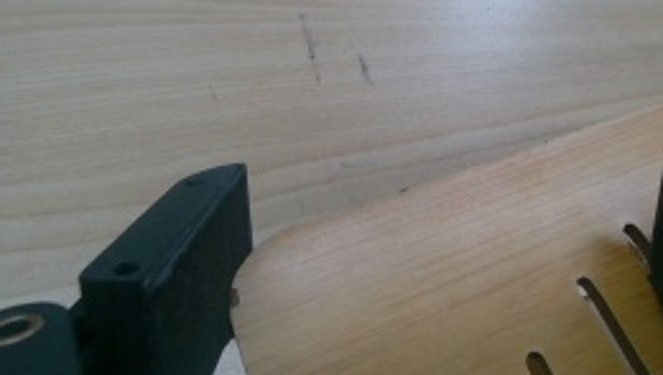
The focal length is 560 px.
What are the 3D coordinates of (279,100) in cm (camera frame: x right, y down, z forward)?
(-2.0, -3.5, 22.5)

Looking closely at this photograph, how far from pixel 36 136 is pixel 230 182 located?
14.8 cm

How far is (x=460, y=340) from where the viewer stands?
0.09 metres

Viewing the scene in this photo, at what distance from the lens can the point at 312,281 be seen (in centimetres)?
9.3

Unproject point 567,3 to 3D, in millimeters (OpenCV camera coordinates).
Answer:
(125, -97, 276)

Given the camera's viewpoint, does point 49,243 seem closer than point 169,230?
No

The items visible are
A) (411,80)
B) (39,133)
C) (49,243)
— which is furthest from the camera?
(411,80)

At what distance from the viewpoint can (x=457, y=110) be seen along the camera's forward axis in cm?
22.9

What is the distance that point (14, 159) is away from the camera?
0.664ft

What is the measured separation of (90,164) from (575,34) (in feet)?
0.74

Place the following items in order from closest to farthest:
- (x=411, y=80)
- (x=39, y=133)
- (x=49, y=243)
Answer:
(x=49, y=243), (x=39, y=133), (x=411, y=80)

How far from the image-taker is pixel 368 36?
250 mm

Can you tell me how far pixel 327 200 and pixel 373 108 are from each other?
0.159 ft

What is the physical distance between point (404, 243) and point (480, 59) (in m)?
0.17

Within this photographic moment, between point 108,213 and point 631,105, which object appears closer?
point 108,213

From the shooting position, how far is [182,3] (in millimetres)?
252

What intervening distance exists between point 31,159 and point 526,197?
0.569 feet

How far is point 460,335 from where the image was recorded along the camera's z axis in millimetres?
87

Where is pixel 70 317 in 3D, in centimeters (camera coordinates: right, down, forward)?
(-3.0, 1.5, 6.8)

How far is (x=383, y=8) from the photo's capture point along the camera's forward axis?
262 mm

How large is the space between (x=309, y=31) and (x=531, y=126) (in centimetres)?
10.7

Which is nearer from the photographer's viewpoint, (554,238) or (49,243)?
(554,238)

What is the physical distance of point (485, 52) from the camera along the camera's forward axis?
25.0 centimetres
